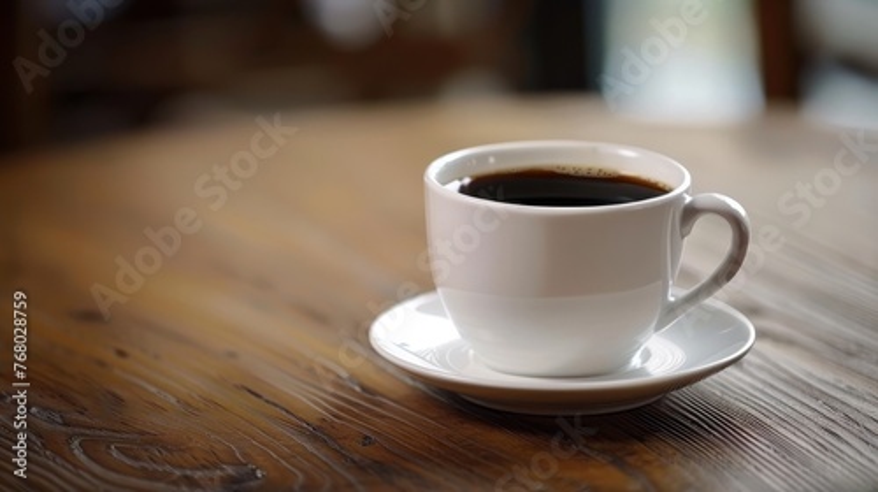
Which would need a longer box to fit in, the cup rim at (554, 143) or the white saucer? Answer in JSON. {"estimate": "white saucer"}
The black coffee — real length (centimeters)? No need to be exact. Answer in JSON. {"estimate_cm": 8}
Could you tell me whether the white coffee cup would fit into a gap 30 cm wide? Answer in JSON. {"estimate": true}
